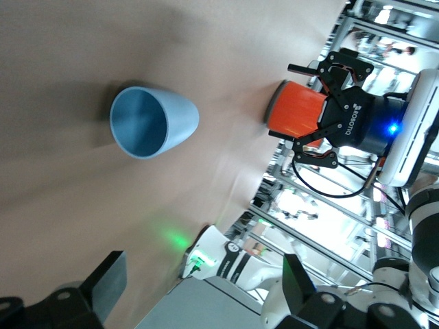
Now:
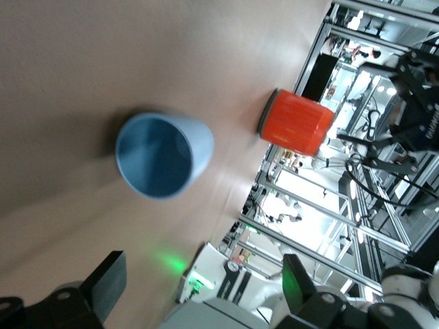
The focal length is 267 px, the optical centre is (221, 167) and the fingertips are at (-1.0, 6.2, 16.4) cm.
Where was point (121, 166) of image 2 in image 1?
[114, 131]
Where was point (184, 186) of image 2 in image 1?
[160, 152]
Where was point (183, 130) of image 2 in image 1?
[162, 102]
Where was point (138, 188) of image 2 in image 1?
[129, 151]
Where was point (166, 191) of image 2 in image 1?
[146, 154]
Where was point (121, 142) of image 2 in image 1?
[114, 110]
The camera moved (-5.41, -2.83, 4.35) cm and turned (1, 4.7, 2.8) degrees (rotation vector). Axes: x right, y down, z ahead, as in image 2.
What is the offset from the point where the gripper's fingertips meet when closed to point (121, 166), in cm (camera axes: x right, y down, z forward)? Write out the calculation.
Match in image 1: (114, 131)
Lens distortion: small
Corrected for the turn = (114, 131) rotated by (-1, -4.7, -2.8) degrees = (86, 140)
Parallax in x = 86 - 121 = -35 px
Pixels from centre = 86 - 221 = -135 px
Depth = (focal length × move right - pixels from centre × move ahead) / parallax = (267 × (-5.41) - (-135) × 4.35) / (-35) = (-1444.47 - (-587.25)) / (-35) = -857.22 / (-35) = 24.5 cm
Right of the camera = (x - centre x) × depth / focal length = (121 - 221) × 24.5 / 267 = -9.2 cm
Down from the camera = (y - centre y) × depth / focal length = (166 - 167) × 24.5 / 267 = -0.1 cm
Offset = (right, down, depth) - fingertips = (-9.2, -0.1, 24.5) - (-1.0, 6.2, 16.4) = (-8.2, -6.3, 8.1) cm
If I closed now, would that point be between the fingertips? no
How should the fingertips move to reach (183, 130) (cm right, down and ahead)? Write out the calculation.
Match in image 1: (162, 102)
Lens distortion: small
Corrected for the turn = (162, 102) rotated by (-1, -4.7, -2.8) degrees = (136, 109)
Parallax in x = 136 - 183 = -47 px
Pixels from centre = 136 - 221 = -85 px
Depth = (focal length × move right - pixels from centre × move ahead) / parallax = (267 × (-5.41) - (-85) × 4.35) / (-47) = (-1444.47 - (-369.75)) / (-47) = -1074.72 / (-47) = 22.9 cm
Right of the camera = (x - centre x) × depth / focal length = (183 - 221) × 22.9 / 267 = -3.3 cm
Down from the camera = (y - centre y) × depth / focal length = (130 - 167) × 22.9 / 267 = -3.2 cm
Offset = (right, down, depth) - fingertips = (-3.3, -3.2, 22.9) - (-1.0, 6.2, 16.4) = (-2.3, -9.4, 6.5) cm
If I closed now, would that point be between the fingertips? no
